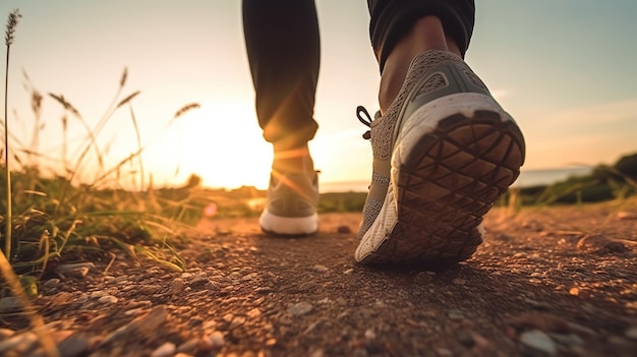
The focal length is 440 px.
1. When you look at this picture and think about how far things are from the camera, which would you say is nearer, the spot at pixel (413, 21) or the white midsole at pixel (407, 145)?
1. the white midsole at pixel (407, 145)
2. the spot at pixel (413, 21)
1
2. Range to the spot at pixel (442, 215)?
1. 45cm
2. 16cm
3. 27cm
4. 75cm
1
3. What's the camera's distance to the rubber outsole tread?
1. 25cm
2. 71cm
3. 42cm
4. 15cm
3
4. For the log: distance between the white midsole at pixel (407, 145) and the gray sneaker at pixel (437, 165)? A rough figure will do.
3cm
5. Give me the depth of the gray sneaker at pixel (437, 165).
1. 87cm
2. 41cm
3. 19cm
2
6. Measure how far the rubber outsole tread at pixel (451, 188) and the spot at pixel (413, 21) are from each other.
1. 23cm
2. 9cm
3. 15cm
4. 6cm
1
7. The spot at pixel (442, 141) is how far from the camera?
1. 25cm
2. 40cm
2
